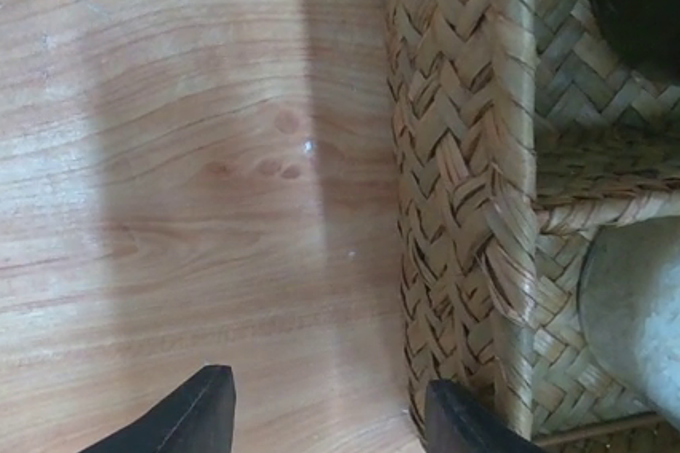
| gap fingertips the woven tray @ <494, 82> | 74 millimeters |
